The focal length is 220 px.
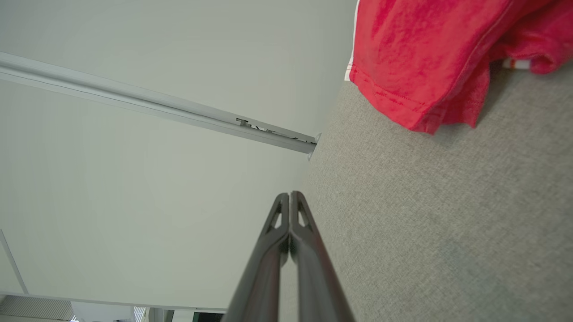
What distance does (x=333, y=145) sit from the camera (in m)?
0.37

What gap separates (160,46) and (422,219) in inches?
27.68

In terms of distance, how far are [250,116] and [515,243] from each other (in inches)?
26.31

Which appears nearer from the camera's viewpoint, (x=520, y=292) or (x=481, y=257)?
(x=520, y=292)

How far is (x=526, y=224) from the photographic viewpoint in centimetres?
10.3

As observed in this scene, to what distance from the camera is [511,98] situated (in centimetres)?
12.3

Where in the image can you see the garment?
[425,54]

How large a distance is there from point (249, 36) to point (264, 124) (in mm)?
242

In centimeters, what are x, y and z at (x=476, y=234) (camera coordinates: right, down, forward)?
(11.1, 3.2, 12.4)

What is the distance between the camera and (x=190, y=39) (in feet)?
1.90

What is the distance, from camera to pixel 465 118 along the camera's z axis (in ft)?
0.46

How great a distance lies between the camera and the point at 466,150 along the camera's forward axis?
0.14m

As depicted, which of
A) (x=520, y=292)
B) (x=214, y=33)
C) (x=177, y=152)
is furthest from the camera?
(x=177, y=152)

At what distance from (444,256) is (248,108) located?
0.64 m

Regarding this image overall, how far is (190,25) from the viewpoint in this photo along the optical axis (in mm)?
564

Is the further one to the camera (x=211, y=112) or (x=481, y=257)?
(x=211, y=112)

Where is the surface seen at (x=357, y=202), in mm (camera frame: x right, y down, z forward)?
(82, 26, 250)

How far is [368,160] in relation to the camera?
0.823 feet
